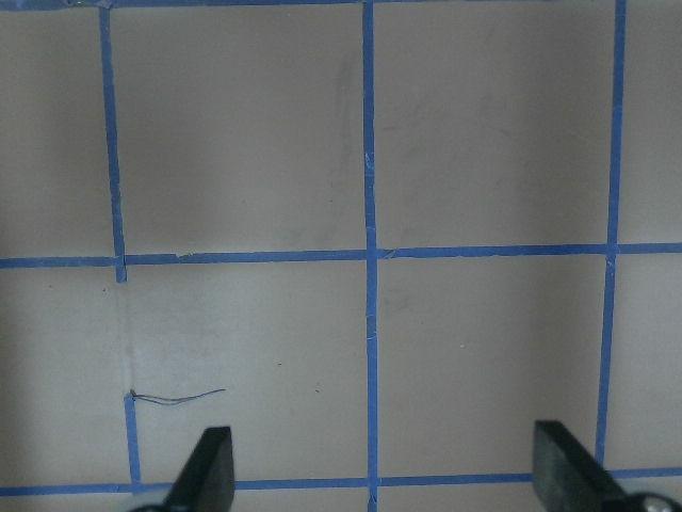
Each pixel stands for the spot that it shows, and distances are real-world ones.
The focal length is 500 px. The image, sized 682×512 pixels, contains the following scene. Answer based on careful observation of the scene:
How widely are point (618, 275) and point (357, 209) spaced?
0.27 metres

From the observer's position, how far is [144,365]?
0.50m

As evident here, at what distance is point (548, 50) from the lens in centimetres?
46.6

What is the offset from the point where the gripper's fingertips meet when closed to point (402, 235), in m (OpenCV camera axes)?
(0.046, -0.078, 0.327)

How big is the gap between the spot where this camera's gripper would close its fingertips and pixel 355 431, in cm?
37.3

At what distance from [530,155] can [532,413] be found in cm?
26.3

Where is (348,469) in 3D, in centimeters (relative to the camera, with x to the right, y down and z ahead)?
(0.6, 22.3, 51.8)

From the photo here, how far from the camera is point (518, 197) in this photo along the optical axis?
0.48 metres

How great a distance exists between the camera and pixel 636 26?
46.5 cm

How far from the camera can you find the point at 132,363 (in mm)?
498

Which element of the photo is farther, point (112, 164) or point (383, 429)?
point (383, 429)

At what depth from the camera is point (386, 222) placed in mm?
485

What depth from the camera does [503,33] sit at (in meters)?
0.46

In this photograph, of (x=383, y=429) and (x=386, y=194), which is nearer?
(x=386, y=194)

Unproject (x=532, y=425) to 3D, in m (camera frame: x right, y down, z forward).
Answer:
(0.197, 0.176, 0.515)

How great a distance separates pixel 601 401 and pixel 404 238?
0.27m

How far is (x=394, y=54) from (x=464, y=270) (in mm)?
217

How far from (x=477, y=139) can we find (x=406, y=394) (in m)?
0.26

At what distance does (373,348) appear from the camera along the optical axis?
19.72 inches

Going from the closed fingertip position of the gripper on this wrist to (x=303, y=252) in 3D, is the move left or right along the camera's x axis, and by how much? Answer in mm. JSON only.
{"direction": "left", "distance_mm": 51}

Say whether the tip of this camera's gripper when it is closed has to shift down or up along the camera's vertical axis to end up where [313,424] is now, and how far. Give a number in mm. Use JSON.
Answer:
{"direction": "down", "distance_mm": 115}

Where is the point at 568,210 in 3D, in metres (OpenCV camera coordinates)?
(0.221, -0.045, 0.487)

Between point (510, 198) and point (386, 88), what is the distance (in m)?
0.16

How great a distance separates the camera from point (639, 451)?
52.1cm

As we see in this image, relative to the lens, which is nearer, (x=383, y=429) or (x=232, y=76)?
(x=232, y=76)
